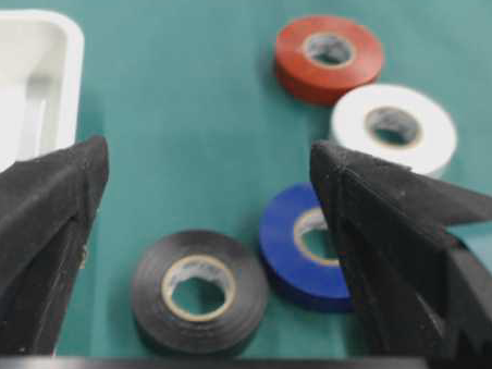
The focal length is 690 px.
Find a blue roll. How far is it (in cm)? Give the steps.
Pixel: (309, 279)
Edges: (279, 194), (317, 309)
Apparent span = √((317 - 279)² + (309 - 194)²) = 121 px
Real span ≈ 6.8 cm
Depth = focal length × real span / apparent span = 690 × 6.8 / 121 = 38.8 cm
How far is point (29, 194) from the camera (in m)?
0.119
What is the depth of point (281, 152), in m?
0.442
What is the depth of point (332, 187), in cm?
15.5
